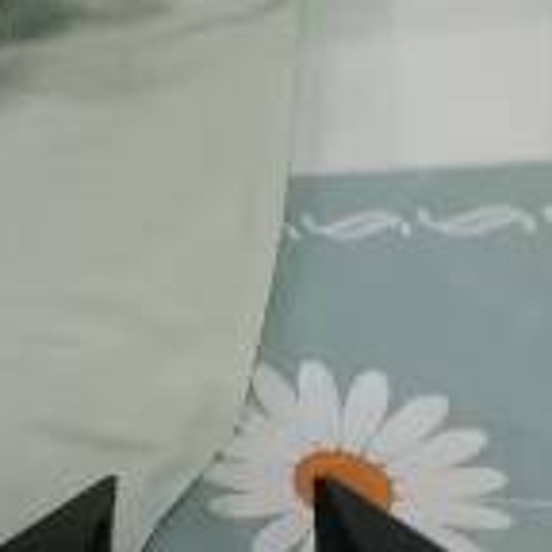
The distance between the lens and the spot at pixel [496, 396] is 12.2 in.
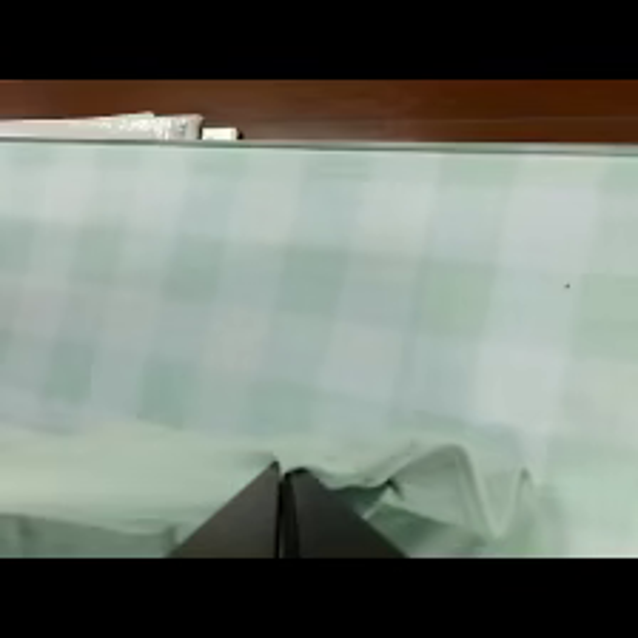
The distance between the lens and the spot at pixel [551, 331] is 12.3 in.
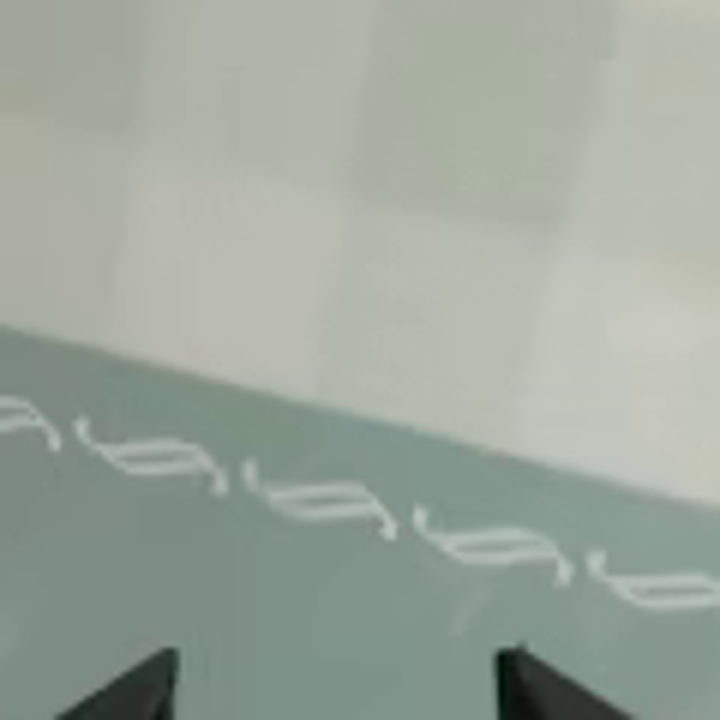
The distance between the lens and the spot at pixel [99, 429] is 11.1 in.
